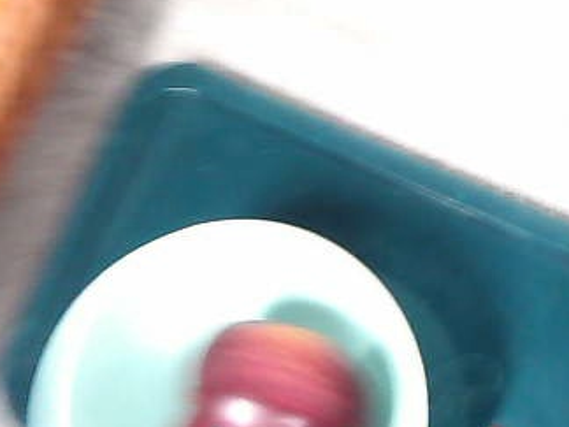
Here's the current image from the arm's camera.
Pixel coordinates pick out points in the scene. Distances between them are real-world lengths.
- What is the direct line distance between pixel (171, 320) and pixel (559, 74)?
- Roughly 6.6 inches
- depth of pixel (171, 320)
- Roughly 11.3 inches
- How far does pixel (34, 153) lie from the point of view of this shot?
- Roughly 13.6 inches
- depth of pixel (392, 275)
- Roughly 11.4 inches
- hey which is further back, pixel (95, 153) or pixel (109, 375)
- Pixel (95, 153)
